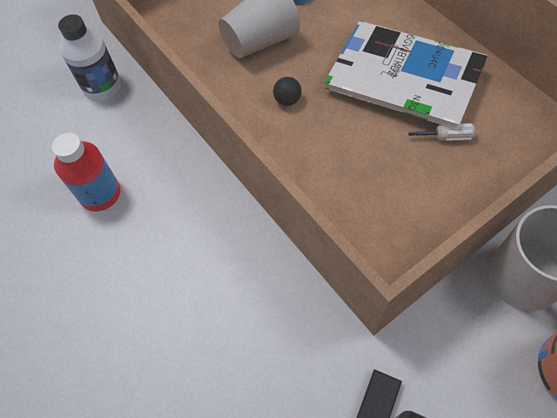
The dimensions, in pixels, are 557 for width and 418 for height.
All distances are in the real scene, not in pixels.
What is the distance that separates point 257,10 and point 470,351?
486mm

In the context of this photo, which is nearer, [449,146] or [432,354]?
[432,354]

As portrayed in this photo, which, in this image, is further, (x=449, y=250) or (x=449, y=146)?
(x=449, y=146)

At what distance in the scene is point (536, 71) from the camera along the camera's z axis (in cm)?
70.7

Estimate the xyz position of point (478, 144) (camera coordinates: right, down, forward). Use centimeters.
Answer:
(25.2, -8.1, 68.6)

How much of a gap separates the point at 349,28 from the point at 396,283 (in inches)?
17.35

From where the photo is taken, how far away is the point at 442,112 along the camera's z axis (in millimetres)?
672

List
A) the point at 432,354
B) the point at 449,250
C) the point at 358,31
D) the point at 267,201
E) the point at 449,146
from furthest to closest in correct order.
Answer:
the point at 358,31 > the point at 449,146 > the point at 267,201 > the point at 432,354 > the point at 449,250

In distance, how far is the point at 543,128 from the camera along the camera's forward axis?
693mm

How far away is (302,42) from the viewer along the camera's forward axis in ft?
2.548

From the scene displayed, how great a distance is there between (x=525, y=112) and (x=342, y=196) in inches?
10.61

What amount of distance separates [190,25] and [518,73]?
464mm

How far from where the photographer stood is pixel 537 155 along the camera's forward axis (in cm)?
67.5

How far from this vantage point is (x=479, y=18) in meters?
0.735

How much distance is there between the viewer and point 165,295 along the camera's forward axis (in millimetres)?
617

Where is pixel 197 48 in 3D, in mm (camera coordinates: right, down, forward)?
(-115, -229, 780)

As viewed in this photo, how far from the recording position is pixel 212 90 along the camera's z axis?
2.440 ft

